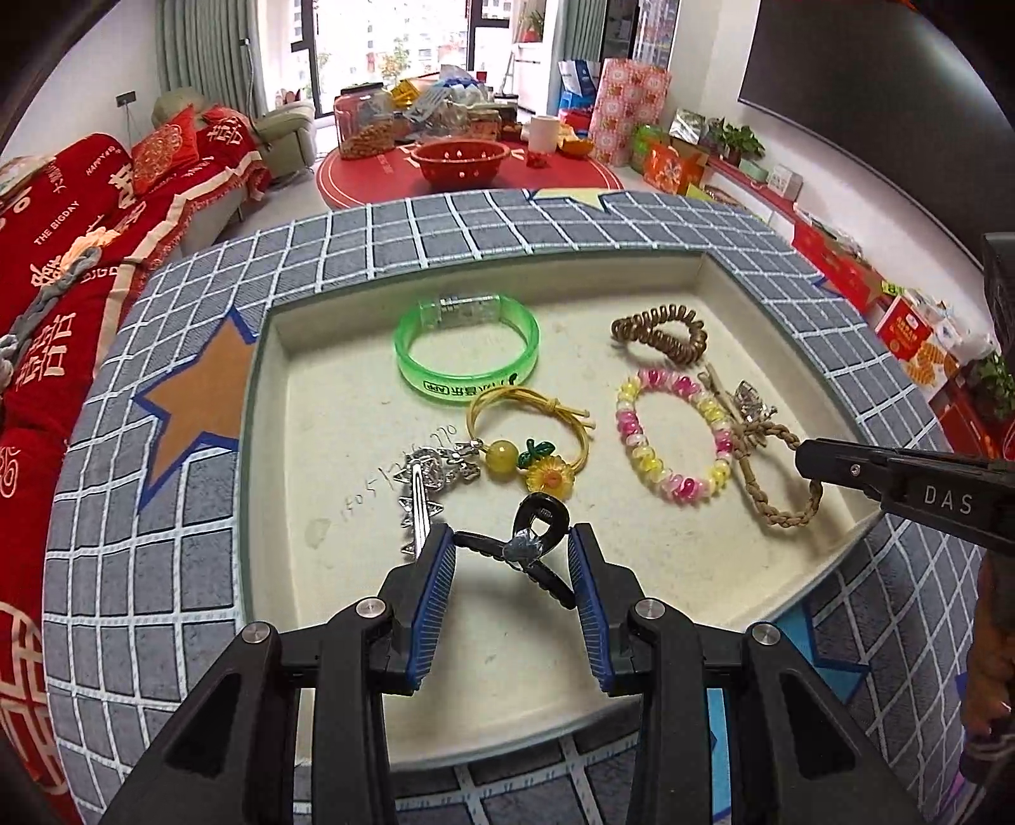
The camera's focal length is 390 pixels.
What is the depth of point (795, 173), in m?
1.264
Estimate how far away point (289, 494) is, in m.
0.154
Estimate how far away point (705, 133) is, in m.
1.653
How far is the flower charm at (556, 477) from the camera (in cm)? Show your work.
Physical size ≈ 2.0 cm
Edge pixels: (527, 469), (573, 482)
Apparent size = √((573 - 527)² + (482 - 469)²) = 48 px
Distance from the camera = focal length × physical size / apparent size = 390 × 2.0 / 48 = 16.2 cm
